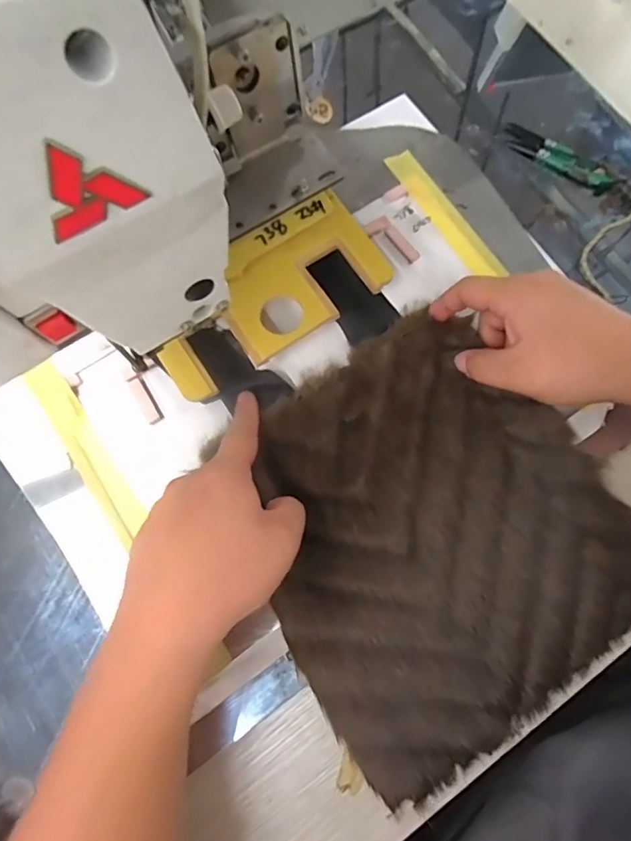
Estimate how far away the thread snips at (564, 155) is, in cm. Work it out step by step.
Edges: (503, 126), (616, 187)
True span ≈ 11.4 cm
Span in pixels = √((616 - 503)² + (187 - 126)²) = 128 px
Focal length ≈ 490 px
Depth = focal length × true span / span in pixels = 490 × 11.4 / 128 = 43.6 cm
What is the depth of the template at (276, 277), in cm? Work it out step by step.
Edges: (160, 361), (365, 230)
True span ≈ 18.5 cm
Span in pixels = √((365 - 160)² + (361 - 230)²) = 243 px
Depth = focal length × true span / span in pixels = 490 × 18.5 / 243 = 37.3 cm
